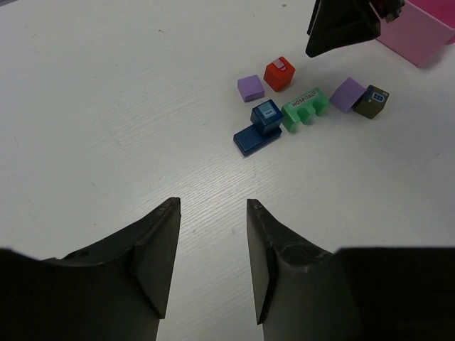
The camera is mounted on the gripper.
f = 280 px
Query: What distance along the pointing axis separates the jaws from the purple block at (250,88)?
Result: 10.2 inches
Query: Is the fingertip distance to the dark grey block at (372,101) shorter than 7 inches?
Result: no
Query: How far must the jaws travel forward to reach the level of the red-orange block at (279,73)?
Result: 10.5 inches
Query: Determine whether the lighter blue cube or the pink tray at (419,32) is closer to the gripper's fingertip.
Result: the lighter blue cube
Query: Need the left-right offset of the red-orange block at (279,73) wrt the fingertips.
Result: right 3.2 inches
Query: How far is the green block at (306,109) in front of your fingers, counting only the gripper's forward direction?
Result: 8.5 inches
Query: Is the purple block at (250,88) leftward or rightward of the gripper?
Result: right
